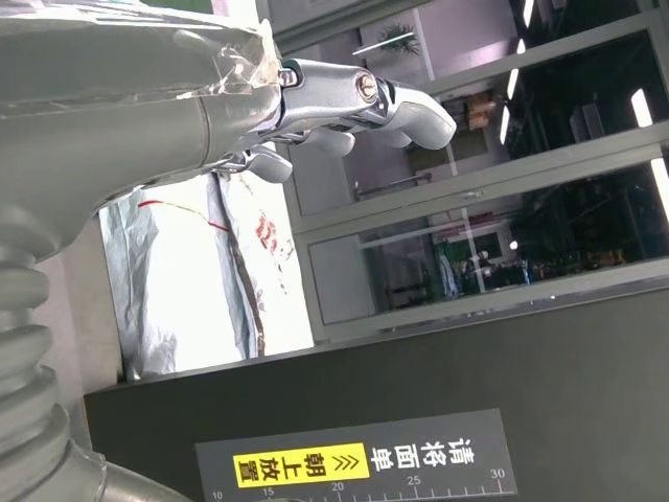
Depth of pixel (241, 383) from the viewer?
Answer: Depth: 30.7 centimeters.
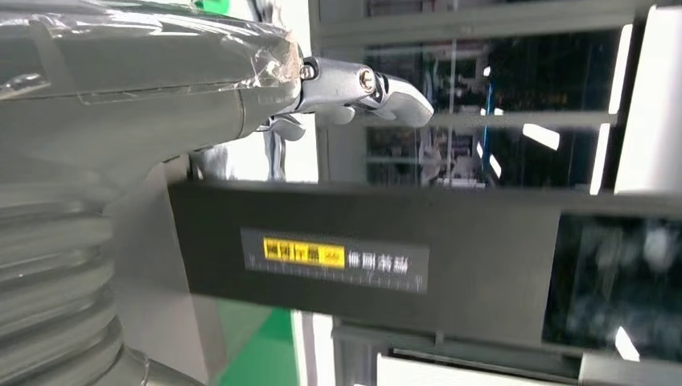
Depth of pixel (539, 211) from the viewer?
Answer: Depth: 28.4 centimeters.
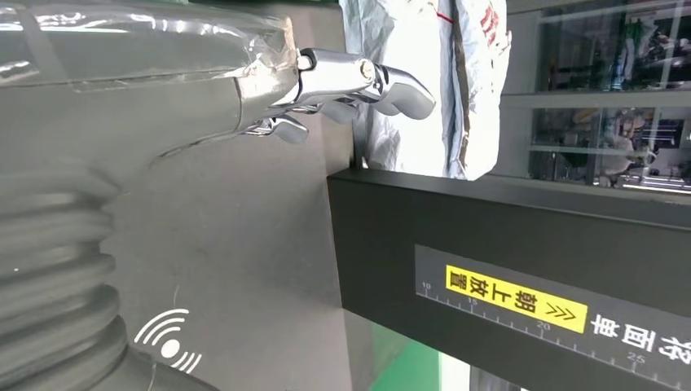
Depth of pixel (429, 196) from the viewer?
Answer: Depth: 26.8 centimeters.
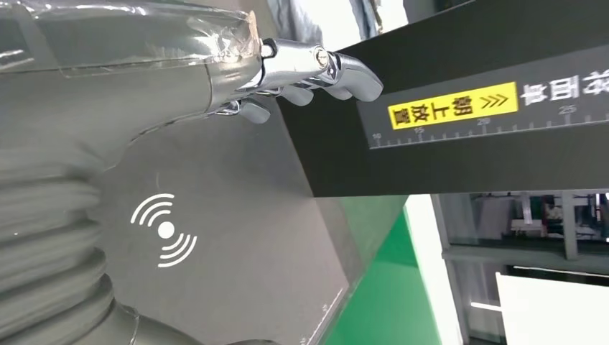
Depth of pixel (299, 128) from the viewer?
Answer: Depth: 34.0 centimeters.
